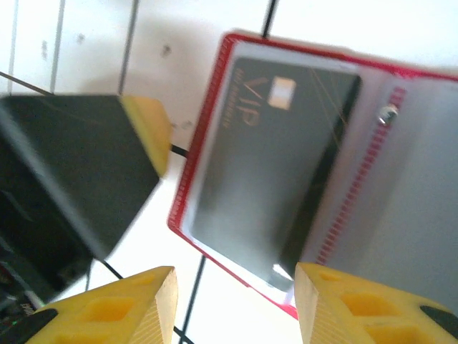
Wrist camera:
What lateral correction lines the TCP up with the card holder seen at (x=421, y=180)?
2.4 in right
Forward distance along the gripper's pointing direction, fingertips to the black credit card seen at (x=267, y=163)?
1.9 in
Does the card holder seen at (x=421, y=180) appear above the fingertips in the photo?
Yes
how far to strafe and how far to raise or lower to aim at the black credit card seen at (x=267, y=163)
0.6 in right / 0.8 in up
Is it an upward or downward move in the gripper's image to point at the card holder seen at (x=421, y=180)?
Up
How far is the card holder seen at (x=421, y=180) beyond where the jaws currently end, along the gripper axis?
0.6 in
